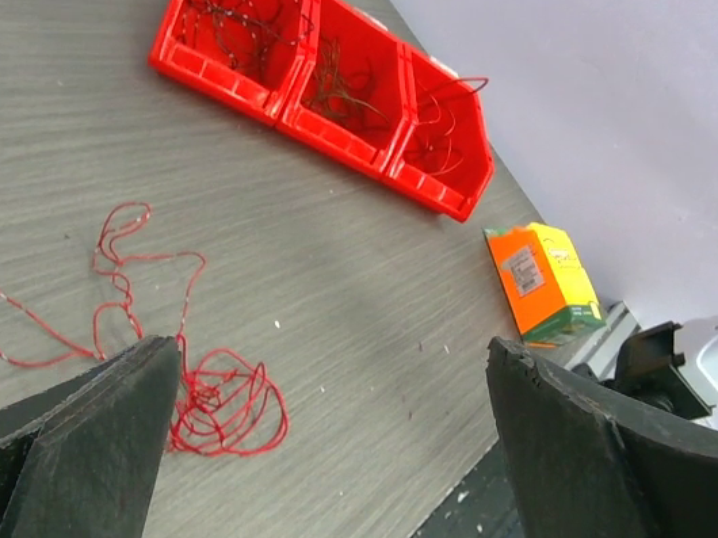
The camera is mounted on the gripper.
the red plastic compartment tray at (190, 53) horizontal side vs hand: Left
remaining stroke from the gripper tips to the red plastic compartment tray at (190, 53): 355 millimetres
